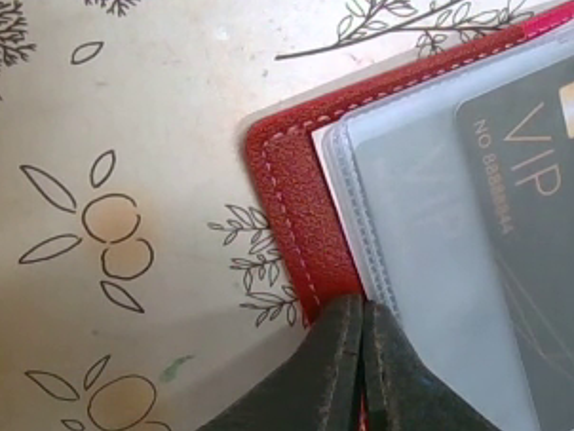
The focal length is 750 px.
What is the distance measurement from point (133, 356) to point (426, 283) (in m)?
0.06

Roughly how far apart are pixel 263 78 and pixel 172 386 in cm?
6.1

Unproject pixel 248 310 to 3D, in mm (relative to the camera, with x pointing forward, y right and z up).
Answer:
(146, -7, -19)

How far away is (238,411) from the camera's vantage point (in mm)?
90

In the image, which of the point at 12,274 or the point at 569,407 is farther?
the point at 569,407

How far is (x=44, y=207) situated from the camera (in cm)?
13.0

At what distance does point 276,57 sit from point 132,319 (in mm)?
55

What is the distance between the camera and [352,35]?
137mm

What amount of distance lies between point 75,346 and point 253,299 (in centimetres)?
3.3

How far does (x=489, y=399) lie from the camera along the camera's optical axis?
16.2 cm

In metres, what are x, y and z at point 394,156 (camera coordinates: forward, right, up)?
(0.141, 0.021, 0.011)

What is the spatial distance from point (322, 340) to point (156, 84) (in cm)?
5.2

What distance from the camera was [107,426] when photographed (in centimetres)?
14.5

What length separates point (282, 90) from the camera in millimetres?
136

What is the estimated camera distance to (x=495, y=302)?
0.15 m

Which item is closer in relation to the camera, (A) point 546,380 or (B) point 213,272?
(B) point 213,272

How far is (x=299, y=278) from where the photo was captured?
0.476ft

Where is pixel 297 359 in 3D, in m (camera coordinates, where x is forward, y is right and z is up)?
(0.108, 0.002, -0.021)

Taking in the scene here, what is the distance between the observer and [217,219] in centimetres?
13.9

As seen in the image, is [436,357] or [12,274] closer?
[12,274]

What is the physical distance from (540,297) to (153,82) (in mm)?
91
